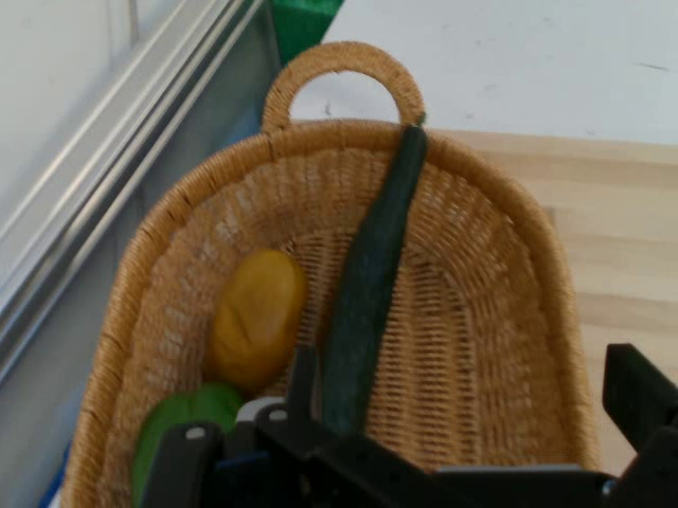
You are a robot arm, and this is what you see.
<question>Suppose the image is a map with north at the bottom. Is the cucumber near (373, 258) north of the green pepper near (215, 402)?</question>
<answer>No</answer>
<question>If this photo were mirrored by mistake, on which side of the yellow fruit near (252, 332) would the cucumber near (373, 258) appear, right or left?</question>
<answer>Left</answer>
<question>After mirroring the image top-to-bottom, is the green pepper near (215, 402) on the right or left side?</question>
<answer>Left</answer>
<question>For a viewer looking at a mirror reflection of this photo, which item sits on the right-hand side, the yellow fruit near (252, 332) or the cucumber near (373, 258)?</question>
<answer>The yellow fruit</answer>
